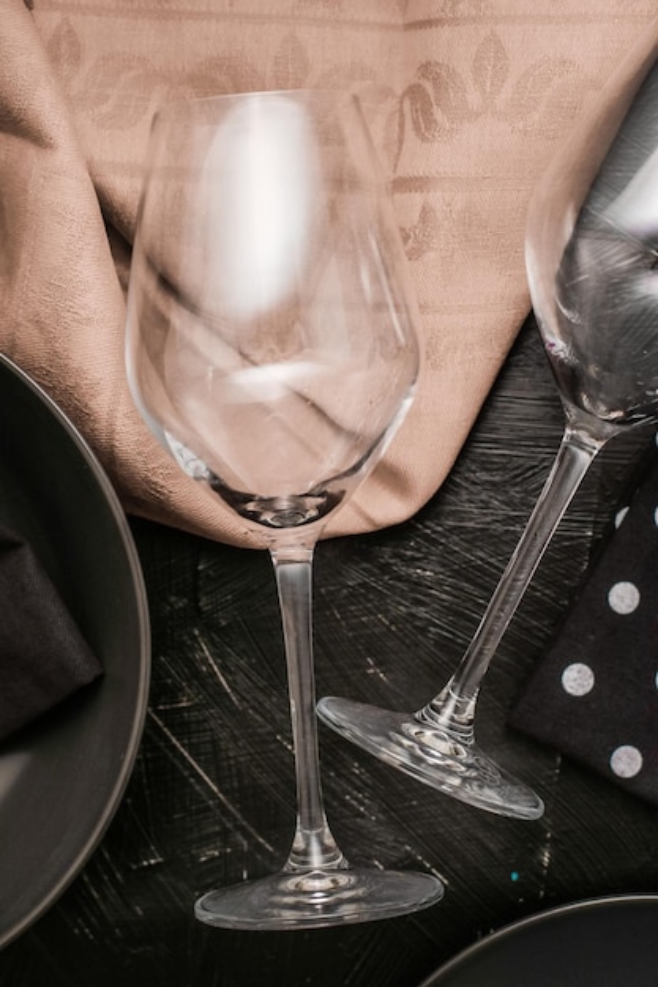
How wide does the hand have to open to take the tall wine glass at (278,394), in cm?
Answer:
7.3 cm.
